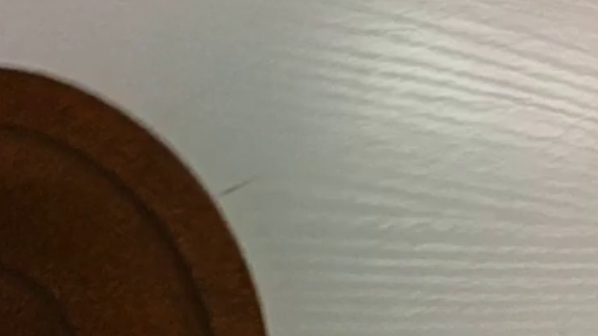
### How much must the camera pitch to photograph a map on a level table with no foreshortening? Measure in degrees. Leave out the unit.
8

